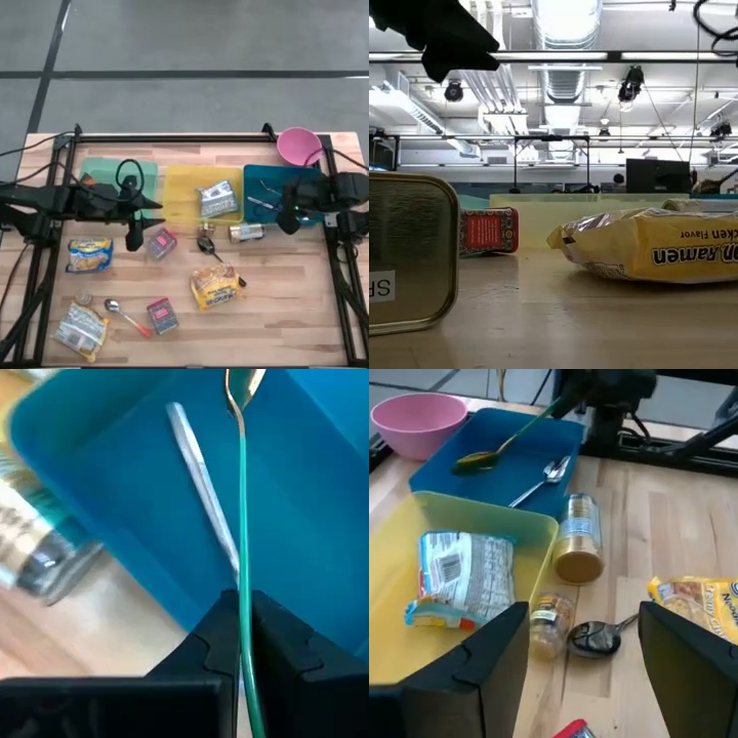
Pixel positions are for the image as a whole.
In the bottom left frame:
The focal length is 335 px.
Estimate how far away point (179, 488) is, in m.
0.23
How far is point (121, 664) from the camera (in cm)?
22.4
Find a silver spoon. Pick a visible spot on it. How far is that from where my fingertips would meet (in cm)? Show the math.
Where the fingertips would meet: at (249, 608), depth: about 10.9 cm
Silver spoon: at (200, 483), depth: about 22.7 cm
Forward = object depth - fingertip depth = 22.7 - 10.9 = 11.8 cm
Right of the fingertips: about -2.1 cm
Down from the fingertips: about -6.5 cm
Straight-line distance = sqrt(forward^2 + right^2 + down^2) = sqrt(11.8^2 + (-2.1)^2 + (-6.5)^2) = 13.6 cm
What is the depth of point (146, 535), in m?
0.23
